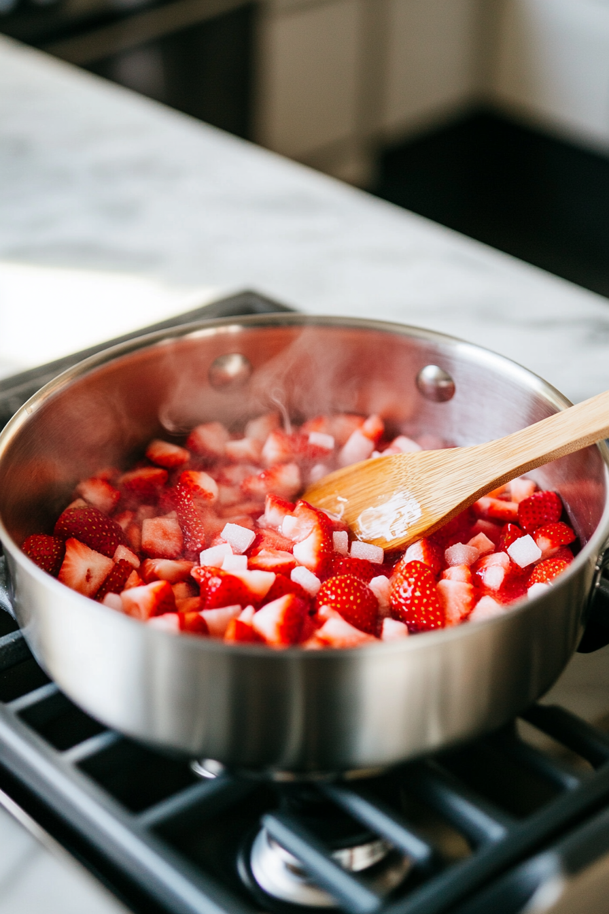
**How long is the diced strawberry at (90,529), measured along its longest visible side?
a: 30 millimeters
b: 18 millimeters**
a

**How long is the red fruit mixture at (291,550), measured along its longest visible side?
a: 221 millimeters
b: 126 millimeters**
a

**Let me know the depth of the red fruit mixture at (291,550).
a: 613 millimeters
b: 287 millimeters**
a

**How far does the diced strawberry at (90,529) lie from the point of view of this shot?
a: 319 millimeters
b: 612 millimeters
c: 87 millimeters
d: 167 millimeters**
b

